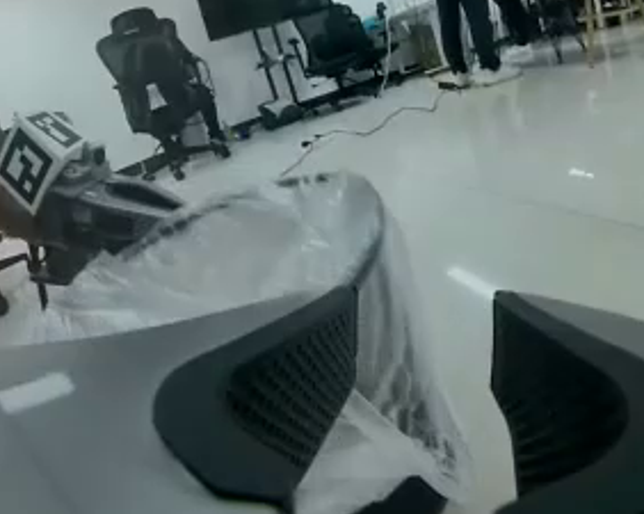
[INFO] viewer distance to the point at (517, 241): 525 millimetres.
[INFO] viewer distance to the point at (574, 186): 562 millimetres.
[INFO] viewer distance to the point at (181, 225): 328 millimetres.
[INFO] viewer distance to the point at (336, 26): 2953 millimetres.
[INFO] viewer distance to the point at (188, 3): 3040 millimetres.
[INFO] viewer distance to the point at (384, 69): 3339 millimetres.
